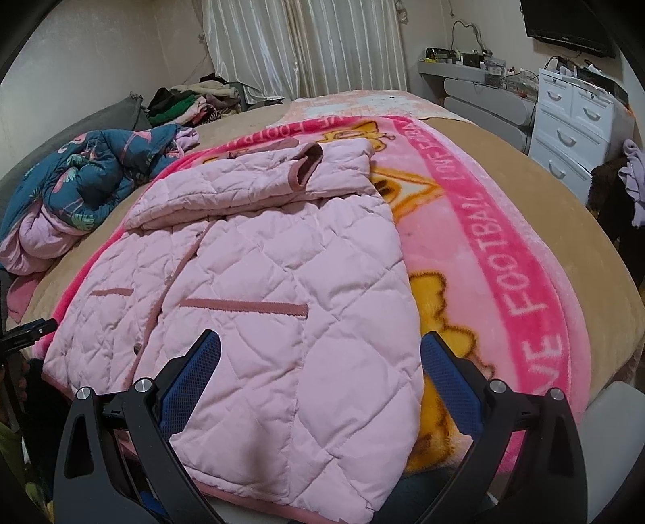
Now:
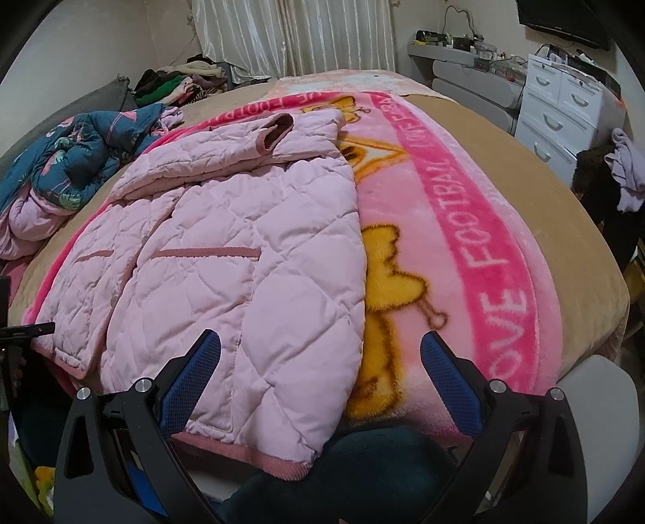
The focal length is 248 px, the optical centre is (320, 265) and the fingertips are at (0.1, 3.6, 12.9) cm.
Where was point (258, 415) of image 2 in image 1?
[319, 484]
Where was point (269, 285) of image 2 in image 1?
[323, 350]
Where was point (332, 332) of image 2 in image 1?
[396, 402]
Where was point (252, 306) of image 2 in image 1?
[305, 372]
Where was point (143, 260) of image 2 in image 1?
[170, 305]
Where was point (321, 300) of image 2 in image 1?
[383, 368]
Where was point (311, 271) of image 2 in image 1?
[368, 334]
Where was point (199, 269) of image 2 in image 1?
[239, 326]
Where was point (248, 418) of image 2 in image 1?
[308, 486]
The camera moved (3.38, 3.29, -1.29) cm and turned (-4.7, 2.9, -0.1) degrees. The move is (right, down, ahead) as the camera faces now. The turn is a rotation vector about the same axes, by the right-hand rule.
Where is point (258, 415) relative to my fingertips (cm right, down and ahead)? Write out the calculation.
Same point in image 1: (319, 484)
Lens distortion: too large to triangulate
Estimated depth ≈ 13.2 cm
Right of the camera ≈ -3.9 cm
Down from the camera ≈ 9.5 cm
From the fingertips = (right, down, depth) - fingertips = (-3.9, 9.5, 13.2) - (0.1, 3.6, 12.9) = (-4.0, 5.9, 0.3) cm
If I closed now, would that point be between the fingertips? no
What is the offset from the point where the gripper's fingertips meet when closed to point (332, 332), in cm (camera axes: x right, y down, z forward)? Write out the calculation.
Same point in image 1: (396, 402)
Lens distortion: too large to triangulate
Estimated depth ≈ 15.9 cm
Right of the camera = (x - centre x) × depth / focal length = (332 - 320) × 15.9 / 248 = 0.8 cm
Down from the camera = (y - centre y) × depth / focal length = (332 - 265) × 15.9 / 248 = 4.3 cm
From the fingertips = (right, down, depth) - fingertips = (0.8, 4.3, 15.9) - (0.1, 3.6, 12.9) = (0.7, 0.7, 3.0) cm
If I closed now, would that point be between the fingertips? no
